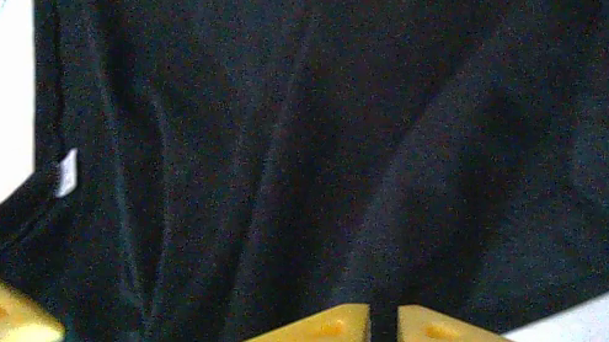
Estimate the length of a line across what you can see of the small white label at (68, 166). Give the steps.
Real size: about 3.0 cm
Endpoints: (65, 195), (71, 150)
Apparent size = sqrt((71 - 65)^2 + (195 - 150)^2) = 45 px
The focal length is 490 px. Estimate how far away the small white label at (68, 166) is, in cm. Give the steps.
Depth = focal length * real size / apparent size = 490 * 3.0 / 45 = 32.7 cm
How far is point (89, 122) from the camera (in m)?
0.305
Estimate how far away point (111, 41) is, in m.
0.285
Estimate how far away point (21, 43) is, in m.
0.405
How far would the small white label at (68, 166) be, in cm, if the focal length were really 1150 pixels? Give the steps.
Depth = focal length * real size / apparent size = 1150 * 3.0 / 45 = 76.7 cm
